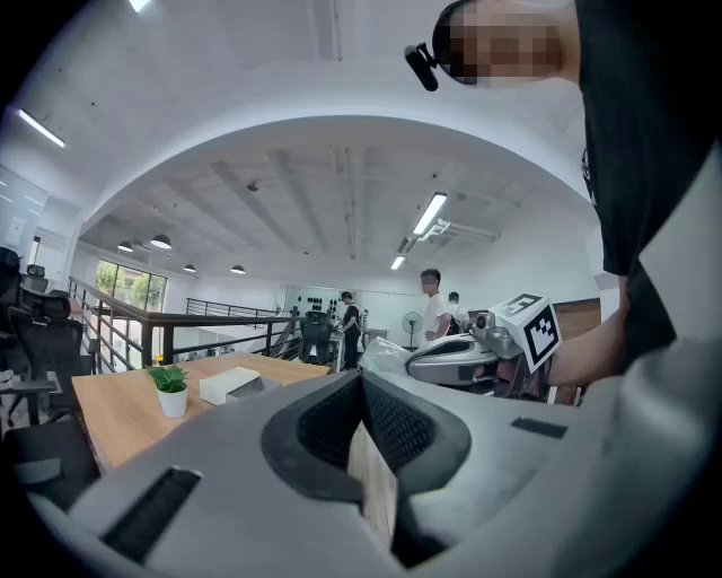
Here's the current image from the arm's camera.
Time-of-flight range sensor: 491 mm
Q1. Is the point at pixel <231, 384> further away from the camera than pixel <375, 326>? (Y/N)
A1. N

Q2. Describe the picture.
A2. A fisheye view over a grey gripper shows a bright room with a wooden table, a potted plant, black railings and several people.

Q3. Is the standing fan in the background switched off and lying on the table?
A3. No, it's standing upright, not on the table.

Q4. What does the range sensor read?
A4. The range sensor reads 491 mm.

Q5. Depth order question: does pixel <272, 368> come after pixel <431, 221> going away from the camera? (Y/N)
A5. N

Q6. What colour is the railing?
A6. The railing is black.

